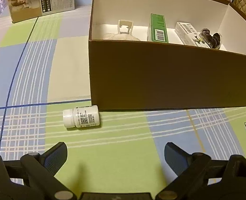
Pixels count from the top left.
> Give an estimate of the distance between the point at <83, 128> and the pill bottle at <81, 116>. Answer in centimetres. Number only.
2.5
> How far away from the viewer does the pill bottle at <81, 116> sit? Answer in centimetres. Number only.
22.4
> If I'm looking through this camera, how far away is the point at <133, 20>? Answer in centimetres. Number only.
39.6
